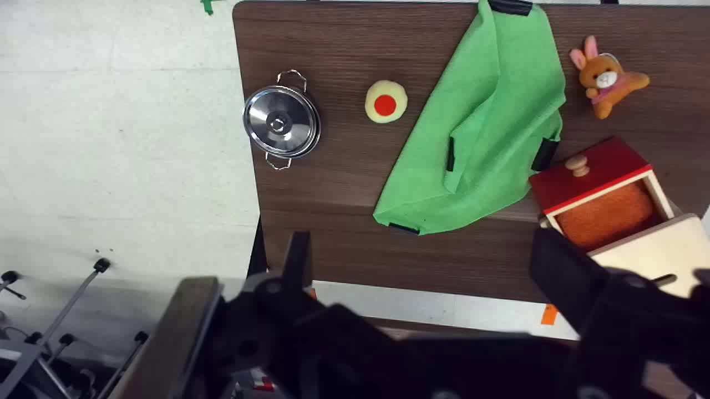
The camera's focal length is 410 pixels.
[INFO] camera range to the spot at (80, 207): 177.0 centimeters
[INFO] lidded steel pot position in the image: (282, 121)
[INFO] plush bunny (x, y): (604, 77)
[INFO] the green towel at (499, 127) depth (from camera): 52.5 centimeters
